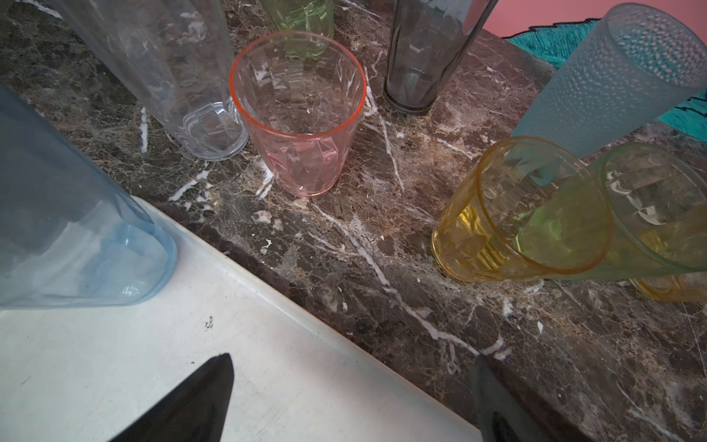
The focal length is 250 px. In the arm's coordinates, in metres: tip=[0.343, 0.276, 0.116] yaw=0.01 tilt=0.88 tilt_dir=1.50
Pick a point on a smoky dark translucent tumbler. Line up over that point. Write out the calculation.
Smoky dark translucent tumbler: at (435, 26)
Where the gripper would land: (334, 358)
Error right in the picture ≈ 0.071 m
Error up in the picture ≈ 0.224 m
Picture right, in the arm's axes = (cos(yaw), sin(yaw)) = (cos(0.01), sin(0.01)) = (1.000, 0.010)
Picture up, in the arm's axes = (-sin(yaw), cos(yaw)) = (-0.010, 1.000)
Move = error right × picture right + error up × picture up = 0.071 × (1.000, 0.010) + 0.224 × (-0.010, 1.000) = (0.069, 0.225) m
Goal = tip + move = (0.343, 0.276) + (0.069, 0.225) = (0.412, 0.501) m
Distance to move = √(0.069² + 0.225²) = 0.235 m
Lined up to begin with (within 0.02 m)? 0.235 ≥ 0.02, so no
